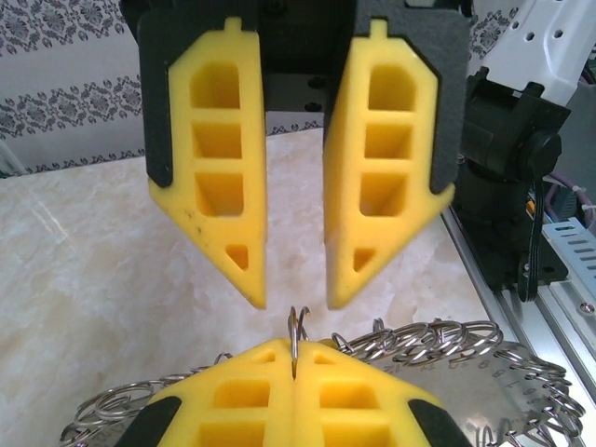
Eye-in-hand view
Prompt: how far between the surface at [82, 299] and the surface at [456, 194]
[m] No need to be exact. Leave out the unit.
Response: 0.44

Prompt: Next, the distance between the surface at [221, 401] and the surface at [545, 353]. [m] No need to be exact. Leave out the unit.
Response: 0.32

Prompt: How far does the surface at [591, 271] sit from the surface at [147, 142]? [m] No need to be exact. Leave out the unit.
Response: 0.41

